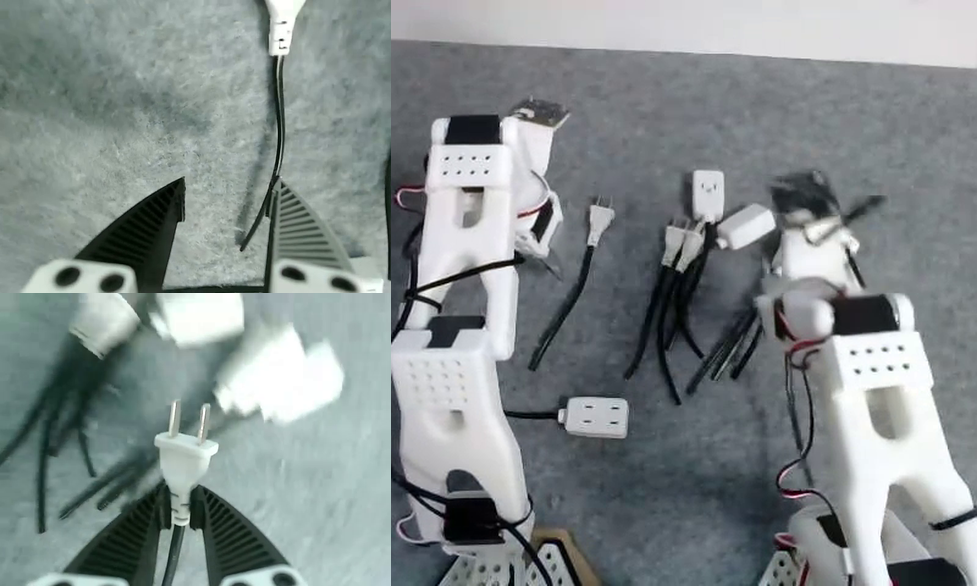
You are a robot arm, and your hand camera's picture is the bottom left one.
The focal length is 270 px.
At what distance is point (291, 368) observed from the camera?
0.556 ft

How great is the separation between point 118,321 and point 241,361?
0.084 metres

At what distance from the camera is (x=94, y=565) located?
3.12 inches

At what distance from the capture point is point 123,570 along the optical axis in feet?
0.264

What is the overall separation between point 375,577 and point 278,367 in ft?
0.596

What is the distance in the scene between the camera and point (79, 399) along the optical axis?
0.618ft

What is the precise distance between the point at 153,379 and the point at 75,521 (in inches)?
4.41

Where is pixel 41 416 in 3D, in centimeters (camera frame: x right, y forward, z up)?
(-10.9, 18.6, 1.6)

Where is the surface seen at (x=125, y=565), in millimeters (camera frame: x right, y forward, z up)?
(-23, 82, -37)

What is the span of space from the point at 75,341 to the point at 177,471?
126 millimetres

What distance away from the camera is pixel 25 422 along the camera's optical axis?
0.608 feet

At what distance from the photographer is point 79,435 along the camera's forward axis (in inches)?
7.44

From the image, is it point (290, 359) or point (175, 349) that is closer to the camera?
point (290, 359)

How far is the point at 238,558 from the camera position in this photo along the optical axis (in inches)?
3.37

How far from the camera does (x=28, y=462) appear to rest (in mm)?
186

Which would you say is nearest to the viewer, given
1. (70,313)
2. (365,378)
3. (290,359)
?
(290,359)

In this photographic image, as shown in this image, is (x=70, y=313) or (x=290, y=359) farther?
(x=70, y=313)

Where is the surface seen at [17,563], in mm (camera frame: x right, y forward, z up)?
(-125, 185, -83)

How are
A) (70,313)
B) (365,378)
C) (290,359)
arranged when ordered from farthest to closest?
1. (365,378)
2. (70,313)
3. (290,359)

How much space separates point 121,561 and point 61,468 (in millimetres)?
129

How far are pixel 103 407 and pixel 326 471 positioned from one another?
0.554 feet

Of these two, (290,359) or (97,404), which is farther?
(97,404)

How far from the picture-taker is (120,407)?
19.2 cm
